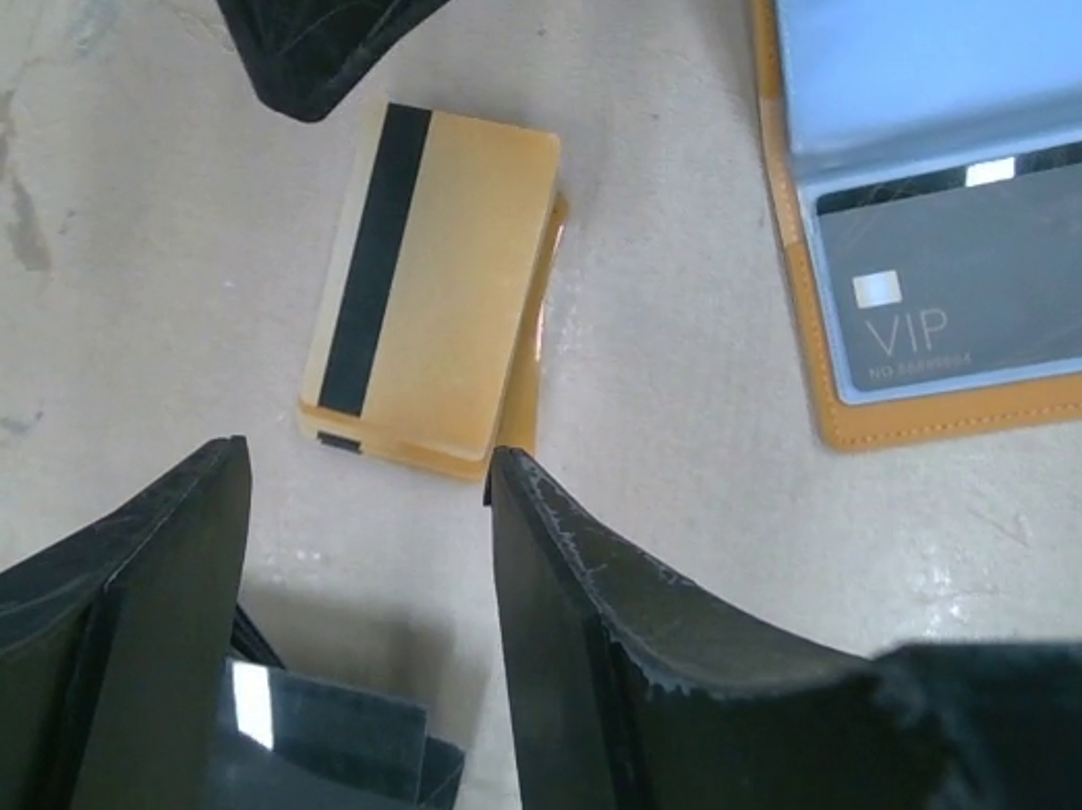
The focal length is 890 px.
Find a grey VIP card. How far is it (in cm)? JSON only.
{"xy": [1012, 262], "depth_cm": 22.7}
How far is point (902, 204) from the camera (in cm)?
23.3
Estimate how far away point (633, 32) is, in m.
0.258
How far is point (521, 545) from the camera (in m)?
0.106
